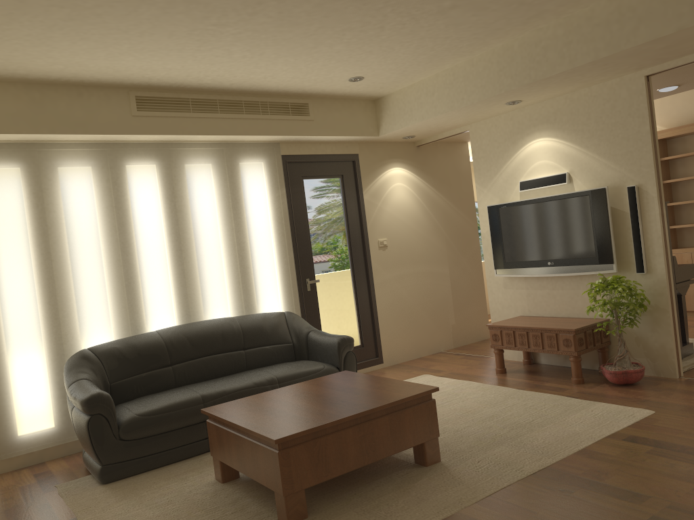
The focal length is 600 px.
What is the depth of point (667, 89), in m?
5.891
